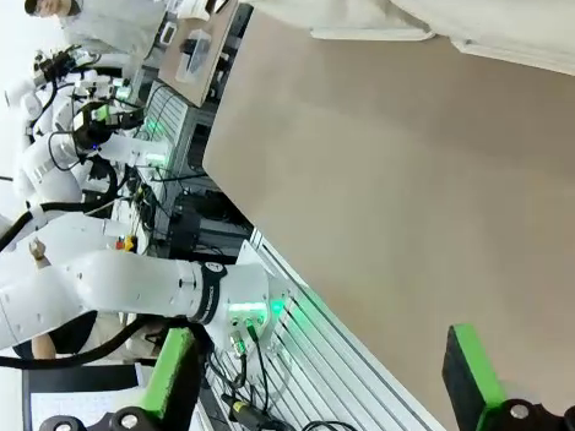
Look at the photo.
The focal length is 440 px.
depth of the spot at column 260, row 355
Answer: 879 mm
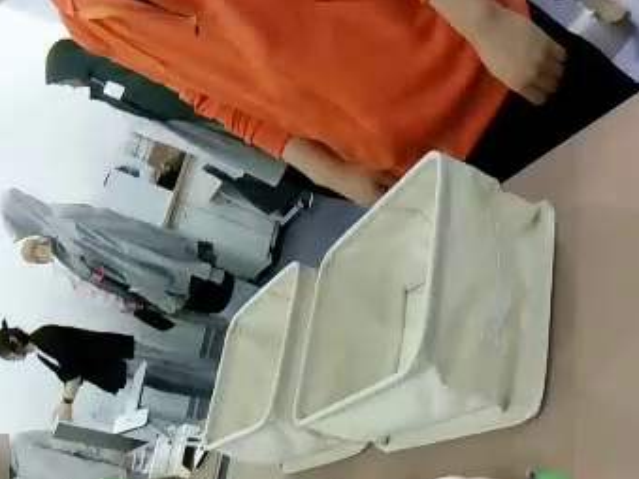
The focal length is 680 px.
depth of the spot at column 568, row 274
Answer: 585 mm
